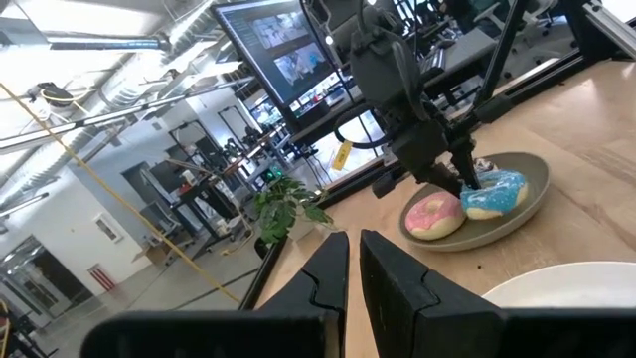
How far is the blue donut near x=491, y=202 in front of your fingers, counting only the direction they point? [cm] 23.3 cm
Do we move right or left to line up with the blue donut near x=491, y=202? right
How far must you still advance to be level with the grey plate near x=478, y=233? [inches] 9.4 in
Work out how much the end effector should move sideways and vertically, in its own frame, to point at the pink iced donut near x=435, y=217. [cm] right 13.6 cm, then down 12.7 cm
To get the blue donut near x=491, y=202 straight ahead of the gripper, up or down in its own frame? down
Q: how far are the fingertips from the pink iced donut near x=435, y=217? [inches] 13.1 in
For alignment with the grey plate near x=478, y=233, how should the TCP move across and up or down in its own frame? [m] right 0.175 m, then down 0.130 m
